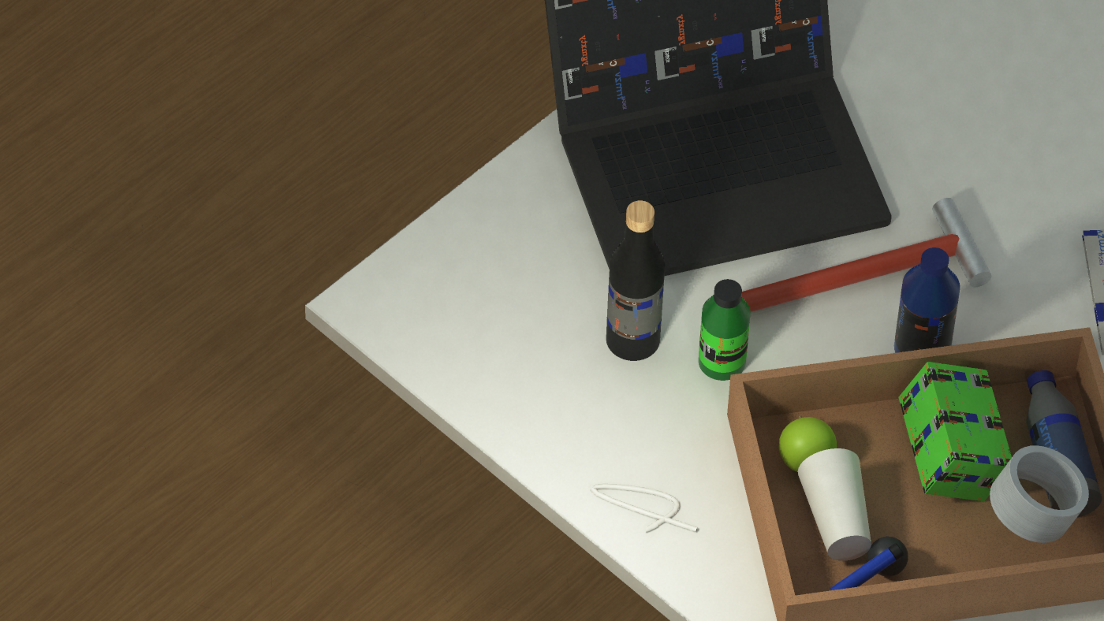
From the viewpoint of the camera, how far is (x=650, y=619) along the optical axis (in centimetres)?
575.2

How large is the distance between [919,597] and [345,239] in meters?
1.459

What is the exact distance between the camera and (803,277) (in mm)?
5136

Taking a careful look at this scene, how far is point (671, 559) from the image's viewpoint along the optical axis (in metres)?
4.940

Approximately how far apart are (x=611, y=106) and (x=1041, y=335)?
1.906 ft

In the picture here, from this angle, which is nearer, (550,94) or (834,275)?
(834,275)

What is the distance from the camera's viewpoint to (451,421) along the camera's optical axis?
16.539ft

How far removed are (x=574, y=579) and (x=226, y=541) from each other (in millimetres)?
440

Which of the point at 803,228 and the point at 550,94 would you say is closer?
the point at 803,228

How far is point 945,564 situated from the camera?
4939 mm

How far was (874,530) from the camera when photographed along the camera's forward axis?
496.3 cm

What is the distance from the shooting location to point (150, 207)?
611.9cm

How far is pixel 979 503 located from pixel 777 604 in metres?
0.267

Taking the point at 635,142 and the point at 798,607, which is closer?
the point at 798,607

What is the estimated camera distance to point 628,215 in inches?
193.79

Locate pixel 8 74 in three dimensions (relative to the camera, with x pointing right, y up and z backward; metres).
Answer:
(-0.735, 0.319, -6.248)

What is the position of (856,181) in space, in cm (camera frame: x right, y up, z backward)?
(34.5, 14.6, -523.4)
